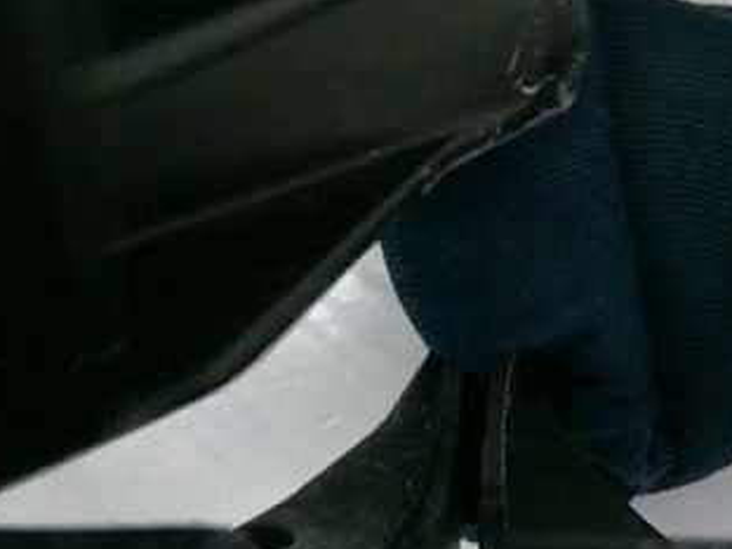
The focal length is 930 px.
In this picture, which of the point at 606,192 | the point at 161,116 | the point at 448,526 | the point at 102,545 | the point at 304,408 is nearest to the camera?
the point at 102,545

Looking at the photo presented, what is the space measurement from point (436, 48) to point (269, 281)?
0.026 metres

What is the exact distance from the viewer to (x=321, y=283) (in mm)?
76

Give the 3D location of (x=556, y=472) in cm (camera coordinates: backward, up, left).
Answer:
(-9.2, -2.0, -1.9)

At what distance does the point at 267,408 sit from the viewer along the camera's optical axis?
17.1 centimetres

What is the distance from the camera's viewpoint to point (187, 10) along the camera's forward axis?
5.9 cm

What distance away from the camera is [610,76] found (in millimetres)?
136

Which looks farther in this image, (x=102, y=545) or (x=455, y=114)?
(x=455, y=114)

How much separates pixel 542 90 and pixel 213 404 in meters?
0.096

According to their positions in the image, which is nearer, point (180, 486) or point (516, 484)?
point (516, 484)

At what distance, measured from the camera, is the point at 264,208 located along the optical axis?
7.1 cm

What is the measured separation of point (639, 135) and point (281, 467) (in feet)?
0.287

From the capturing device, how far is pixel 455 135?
0.289 feet

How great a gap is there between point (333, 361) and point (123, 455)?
0.145ft

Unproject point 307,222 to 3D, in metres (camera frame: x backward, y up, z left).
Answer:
(-0.075, 0.004, 0.004)

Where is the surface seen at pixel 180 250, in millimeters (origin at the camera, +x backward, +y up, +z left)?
(-64, 2, 12)

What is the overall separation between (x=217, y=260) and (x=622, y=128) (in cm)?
8.6

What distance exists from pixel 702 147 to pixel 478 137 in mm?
58

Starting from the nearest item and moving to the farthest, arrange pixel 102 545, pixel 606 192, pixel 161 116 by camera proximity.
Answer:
pixel 102 545, pixel 161 116, pixel 606 192

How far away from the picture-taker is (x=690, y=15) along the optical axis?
0.445 ft

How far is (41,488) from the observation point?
0.608 ft

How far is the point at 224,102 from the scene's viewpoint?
0.212 ft

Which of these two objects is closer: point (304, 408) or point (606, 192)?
point (606, 192)
